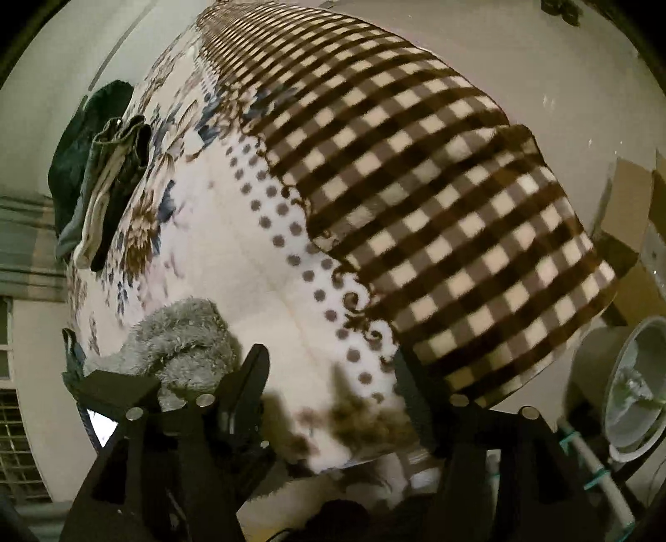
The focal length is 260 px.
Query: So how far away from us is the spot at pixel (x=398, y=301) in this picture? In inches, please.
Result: 7.1 inches or so.
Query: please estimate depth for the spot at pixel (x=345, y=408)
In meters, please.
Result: Around 0.191 meters.
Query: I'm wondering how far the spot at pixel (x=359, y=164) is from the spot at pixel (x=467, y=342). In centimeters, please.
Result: It comes to 14.7 centimeters.
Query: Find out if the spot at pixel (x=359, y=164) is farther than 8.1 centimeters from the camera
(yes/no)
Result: Yes
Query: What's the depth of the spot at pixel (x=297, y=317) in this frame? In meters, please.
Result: 0.213 meters.
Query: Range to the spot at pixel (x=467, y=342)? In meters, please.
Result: 0.155 meters.
